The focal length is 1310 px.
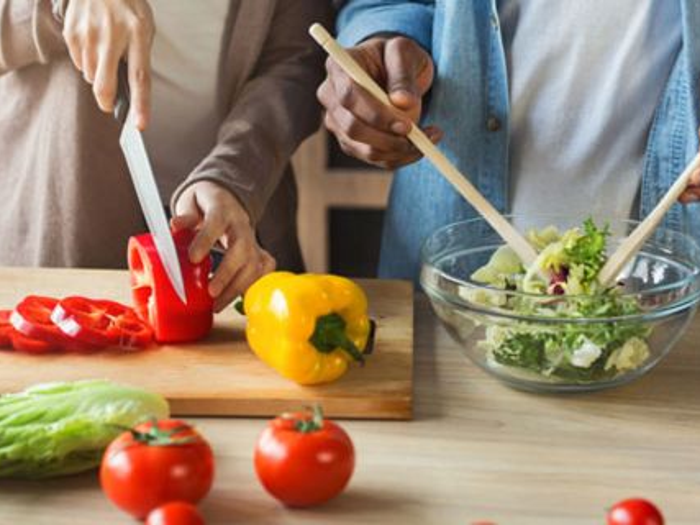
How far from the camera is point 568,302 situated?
5.04 feet

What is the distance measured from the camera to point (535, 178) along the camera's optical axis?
6.67 ft

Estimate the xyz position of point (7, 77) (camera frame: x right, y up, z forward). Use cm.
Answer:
(-58, 31, 224)

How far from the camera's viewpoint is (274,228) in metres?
2.34

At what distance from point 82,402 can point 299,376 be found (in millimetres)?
289

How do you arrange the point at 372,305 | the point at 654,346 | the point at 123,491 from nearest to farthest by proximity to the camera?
the point at 123,491 → the point at 654,346 → the point at 372,305

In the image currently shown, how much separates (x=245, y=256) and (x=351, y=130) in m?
0.24

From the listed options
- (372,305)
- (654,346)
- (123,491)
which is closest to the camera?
(123,491)

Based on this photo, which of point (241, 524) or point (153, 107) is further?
point (153, 107)

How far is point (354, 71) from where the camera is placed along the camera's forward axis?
64.3 inches

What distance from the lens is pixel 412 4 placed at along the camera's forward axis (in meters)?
2.10

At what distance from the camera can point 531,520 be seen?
1.31 meters

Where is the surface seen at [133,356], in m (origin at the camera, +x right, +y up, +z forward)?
(-0.28, -0.12, 1.70)

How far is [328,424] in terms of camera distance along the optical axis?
1.35 meters

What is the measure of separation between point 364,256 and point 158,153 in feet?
5.00

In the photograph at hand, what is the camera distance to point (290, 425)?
1337mm

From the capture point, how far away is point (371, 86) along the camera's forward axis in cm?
167

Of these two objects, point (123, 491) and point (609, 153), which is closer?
point (123, 491)

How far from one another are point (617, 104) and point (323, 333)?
66 centimetres

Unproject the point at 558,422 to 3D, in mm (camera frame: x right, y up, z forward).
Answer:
(243, -187, 1536)

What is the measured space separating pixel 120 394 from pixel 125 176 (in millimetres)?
862

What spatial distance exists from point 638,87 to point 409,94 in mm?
421

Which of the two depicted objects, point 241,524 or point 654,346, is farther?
point 654,346
